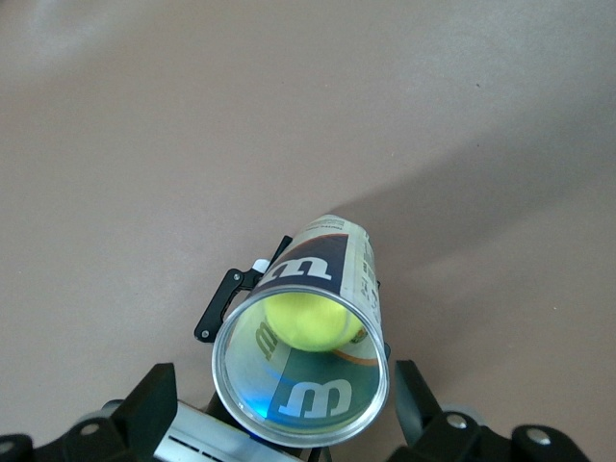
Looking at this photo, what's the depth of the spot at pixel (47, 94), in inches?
Depth: 14.5 in.
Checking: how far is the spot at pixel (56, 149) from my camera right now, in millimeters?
I'd estimate 377 mm.
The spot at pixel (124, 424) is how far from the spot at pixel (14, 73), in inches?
roughly 16.2 in
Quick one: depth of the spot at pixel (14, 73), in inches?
The camera is 14.5 in from the spot at pixel (14, 73).
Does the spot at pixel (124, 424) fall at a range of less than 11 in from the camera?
yes
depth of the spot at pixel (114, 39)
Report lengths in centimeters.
Looks like 34.7 cm.
